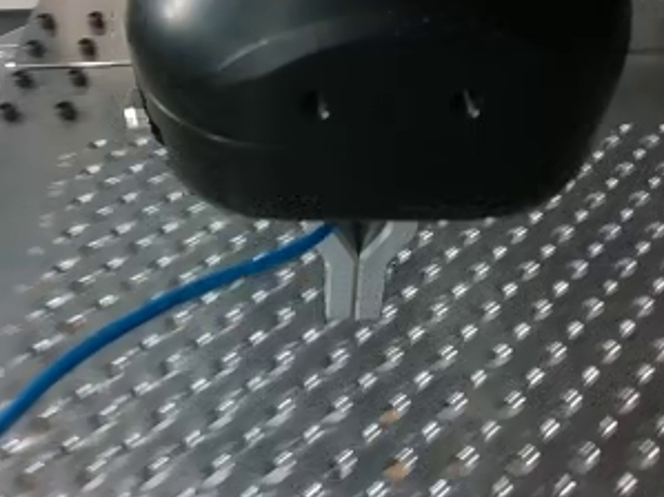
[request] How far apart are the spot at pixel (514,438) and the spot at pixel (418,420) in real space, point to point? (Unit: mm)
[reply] 32 millimetres
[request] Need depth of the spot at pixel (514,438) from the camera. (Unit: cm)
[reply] 22.8 centimetres
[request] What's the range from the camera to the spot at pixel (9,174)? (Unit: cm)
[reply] 31.3 centimetres
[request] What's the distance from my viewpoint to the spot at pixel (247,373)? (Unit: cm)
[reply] 24.2 centimetres
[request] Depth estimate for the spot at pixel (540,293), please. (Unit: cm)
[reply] 27.0 centimetres
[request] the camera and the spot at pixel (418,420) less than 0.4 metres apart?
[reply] Yes
